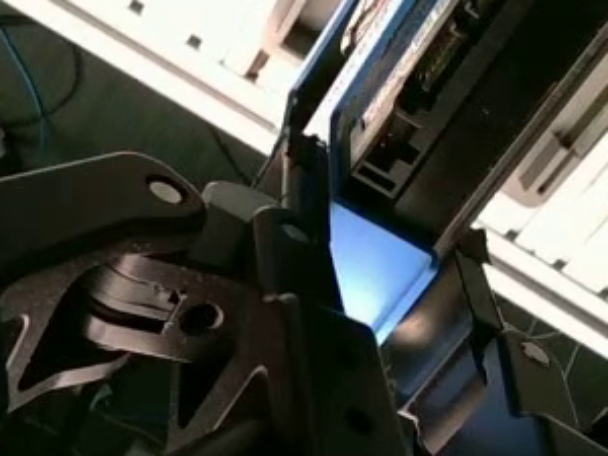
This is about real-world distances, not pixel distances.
the spot at (418, 298) → the spot at (454, 418) length: 2.8 cm.
camera range to the spot at (461, 211): 14.0 cm.
the spot at (17, 280) camera depth: 8.5 cm.
